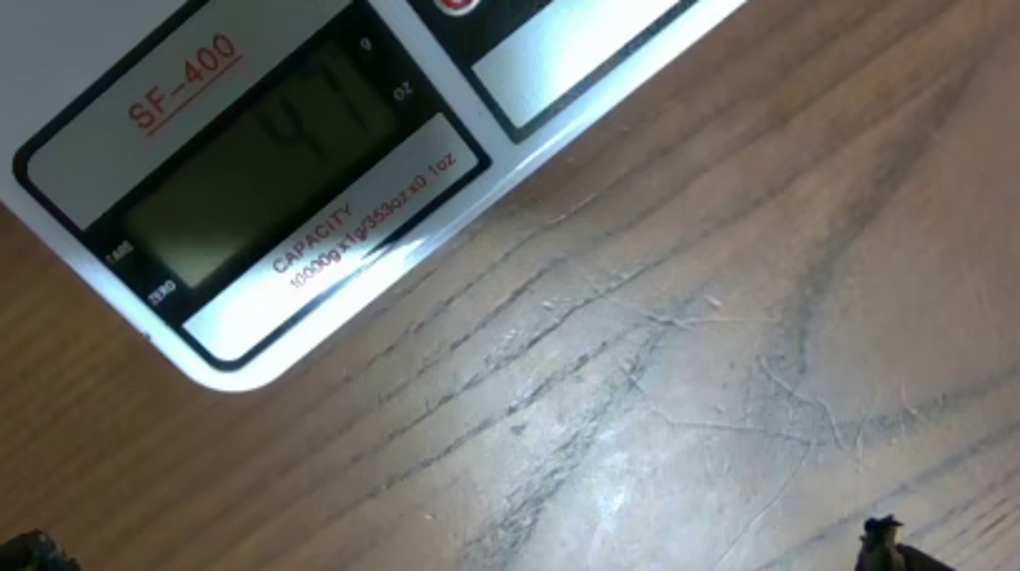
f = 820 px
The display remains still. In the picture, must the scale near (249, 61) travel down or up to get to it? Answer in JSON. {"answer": "down"}
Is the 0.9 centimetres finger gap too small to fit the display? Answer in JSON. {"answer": true}
